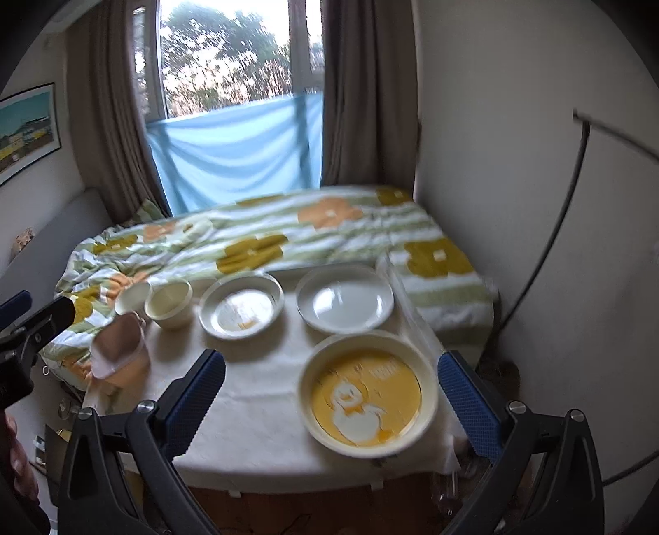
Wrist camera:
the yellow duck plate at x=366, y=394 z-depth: 0.333 metres
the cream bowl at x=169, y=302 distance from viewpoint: 0.472 metres
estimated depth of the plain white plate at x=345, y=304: 0.485 metres
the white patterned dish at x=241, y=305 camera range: 0.494 metres
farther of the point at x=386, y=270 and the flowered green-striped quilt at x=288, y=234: the flowered green-striped quilt at x=288, y=234
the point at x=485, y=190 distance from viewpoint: 0.826 metres
